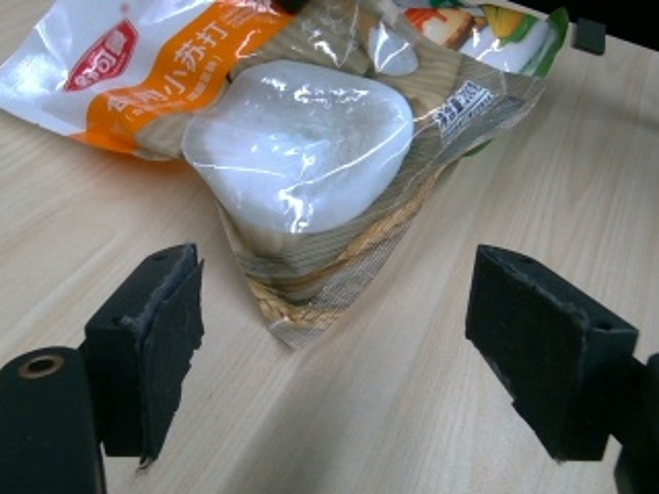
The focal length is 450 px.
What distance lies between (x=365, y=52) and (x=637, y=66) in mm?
231

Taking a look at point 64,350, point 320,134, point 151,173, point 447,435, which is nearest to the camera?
point 64,350

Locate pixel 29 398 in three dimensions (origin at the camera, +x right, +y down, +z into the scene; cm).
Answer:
(-4.0, 2.0, 5.6)

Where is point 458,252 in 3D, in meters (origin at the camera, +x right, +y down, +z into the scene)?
(0.055, 0.002, 0.196)

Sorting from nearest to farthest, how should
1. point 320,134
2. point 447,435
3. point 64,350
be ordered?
1. point 64,350
2. point 447,435
3. point 320,134

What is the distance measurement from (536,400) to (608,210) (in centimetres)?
18.1

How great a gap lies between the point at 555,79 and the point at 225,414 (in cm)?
28.5

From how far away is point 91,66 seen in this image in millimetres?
207

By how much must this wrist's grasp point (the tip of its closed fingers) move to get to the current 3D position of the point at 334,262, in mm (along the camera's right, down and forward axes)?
(0, -2, 47)

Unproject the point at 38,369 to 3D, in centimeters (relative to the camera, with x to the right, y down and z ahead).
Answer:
(-4.4, 1.9, 6.4)

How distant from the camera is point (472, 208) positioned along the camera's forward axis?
0.213m

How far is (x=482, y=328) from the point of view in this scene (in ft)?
0.318

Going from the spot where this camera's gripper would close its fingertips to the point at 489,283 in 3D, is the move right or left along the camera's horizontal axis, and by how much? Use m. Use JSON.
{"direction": "right", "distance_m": 0.032}

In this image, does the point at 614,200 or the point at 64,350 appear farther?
the point at 614,200

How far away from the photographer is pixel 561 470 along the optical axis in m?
0.148

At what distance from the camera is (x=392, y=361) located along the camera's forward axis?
0.530 feet

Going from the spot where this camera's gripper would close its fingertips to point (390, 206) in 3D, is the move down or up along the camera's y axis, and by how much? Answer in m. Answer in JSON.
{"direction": "up", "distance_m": 0.023}

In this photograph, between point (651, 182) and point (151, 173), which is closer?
point (151, 173)

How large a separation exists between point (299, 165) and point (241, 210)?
2.7 centimetres

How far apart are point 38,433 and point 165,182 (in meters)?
0.157

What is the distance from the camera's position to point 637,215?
228 millimetres

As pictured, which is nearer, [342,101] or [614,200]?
[342,101]

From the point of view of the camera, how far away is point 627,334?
0.232ft

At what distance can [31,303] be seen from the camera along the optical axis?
5.97 inches

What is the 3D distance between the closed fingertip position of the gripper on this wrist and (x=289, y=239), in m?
0.046

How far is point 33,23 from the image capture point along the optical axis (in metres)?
0.252

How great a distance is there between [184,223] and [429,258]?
0.104 m
